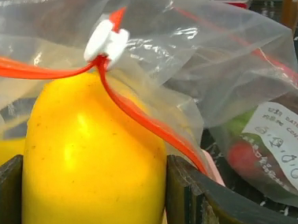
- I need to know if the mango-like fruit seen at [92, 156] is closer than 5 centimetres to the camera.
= no
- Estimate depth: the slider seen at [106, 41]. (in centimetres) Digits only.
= 10.8
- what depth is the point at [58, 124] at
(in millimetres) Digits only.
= 112
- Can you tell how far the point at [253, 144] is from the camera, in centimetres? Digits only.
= 32.4
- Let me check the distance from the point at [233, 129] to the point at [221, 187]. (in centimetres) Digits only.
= 24.3
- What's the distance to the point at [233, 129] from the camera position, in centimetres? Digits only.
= 33.8
